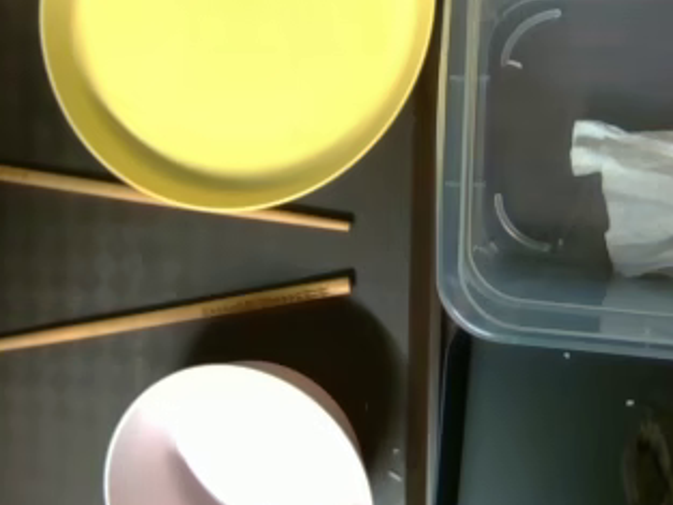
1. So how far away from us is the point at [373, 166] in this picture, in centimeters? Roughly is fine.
Around 32cm
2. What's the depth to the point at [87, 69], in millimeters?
Around 335mm
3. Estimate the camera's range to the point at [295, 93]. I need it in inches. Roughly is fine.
Around 13in
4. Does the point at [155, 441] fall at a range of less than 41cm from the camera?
Yep
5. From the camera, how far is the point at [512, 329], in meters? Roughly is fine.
Around 0.30m
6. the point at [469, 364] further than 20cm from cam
Yep
